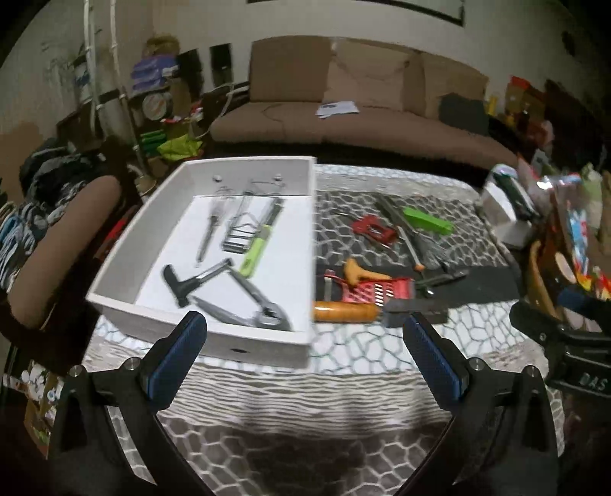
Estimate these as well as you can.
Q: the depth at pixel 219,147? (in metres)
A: 1.154 m
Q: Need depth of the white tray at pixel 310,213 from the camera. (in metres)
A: 0.352 m
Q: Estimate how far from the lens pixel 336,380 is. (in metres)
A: 0.272 m
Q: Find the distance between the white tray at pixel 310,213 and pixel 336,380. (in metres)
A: 0.242 m
